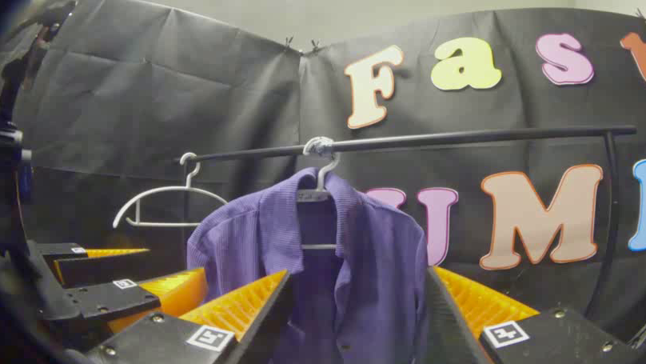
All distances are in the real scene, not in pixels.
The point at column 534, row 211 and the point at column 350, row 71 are 0.936 m apart.
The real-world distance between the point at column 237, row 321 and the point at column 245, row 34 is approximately 1.204 m.
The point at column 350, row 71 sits 1.007 m from the camera.
